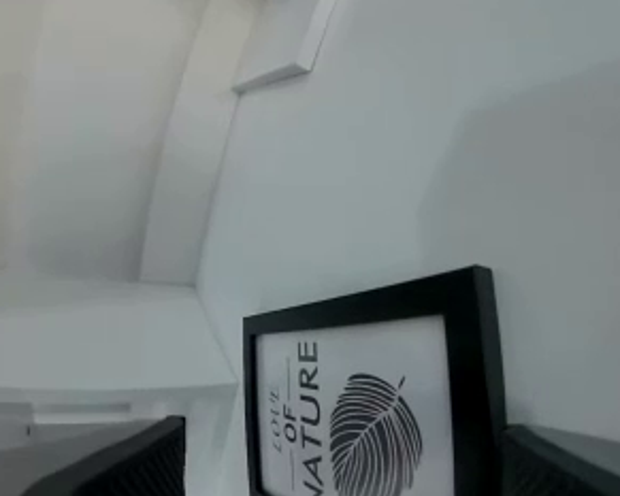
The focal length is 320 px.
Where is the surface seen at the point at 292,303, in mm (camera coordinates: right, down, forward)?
(-13, 40, 228)

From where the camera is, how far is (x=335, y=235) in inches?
7.80

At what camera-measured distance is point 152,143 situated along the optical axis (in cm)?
40.9

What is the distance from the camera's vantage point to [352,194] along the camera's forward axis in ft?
0.622

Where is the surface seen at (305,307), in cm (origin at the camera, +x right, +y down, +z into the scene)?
(-0.3, 3.5, 18.9)

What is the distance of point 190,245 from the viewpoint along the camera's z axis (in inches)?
17.65

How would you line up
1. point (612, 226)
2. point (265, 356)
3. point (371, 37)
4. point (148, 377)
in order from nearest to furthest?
point (612, 226) < point (371, 37) < point (265, 356) < point (148, 377)

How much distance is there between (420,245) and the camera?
0.143 meters

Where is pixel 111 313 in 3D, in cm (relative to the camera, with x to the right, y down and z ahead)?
(-22.4, 7.1, 33.1)

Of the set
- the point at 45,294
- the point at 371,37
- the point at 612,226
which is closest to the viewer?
the point at 612,226

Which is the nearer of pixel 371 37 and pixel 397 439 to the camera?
pixel 397 439

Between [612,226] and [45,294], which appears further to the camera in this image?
[45,294]

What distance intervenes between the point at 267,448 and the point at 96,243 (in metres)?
0.366

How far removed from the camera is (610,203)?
0.078m

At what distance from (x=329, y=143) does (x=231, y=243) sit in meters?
0.177

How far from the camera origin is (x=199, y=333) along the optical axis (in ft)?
1.154

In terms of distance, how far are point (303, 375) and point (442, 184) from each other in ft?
0.442

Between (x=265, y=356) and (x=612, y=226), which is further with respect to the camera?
(x=265, y=356)

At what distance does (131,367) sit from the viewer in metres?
0.262

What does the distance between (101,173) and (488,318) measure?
18.24 inches

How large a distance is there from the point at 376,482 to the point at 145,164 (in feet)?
1.455

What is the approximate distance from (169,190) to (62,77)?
0.662ft

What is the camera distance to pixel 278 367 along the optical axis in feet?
0.702
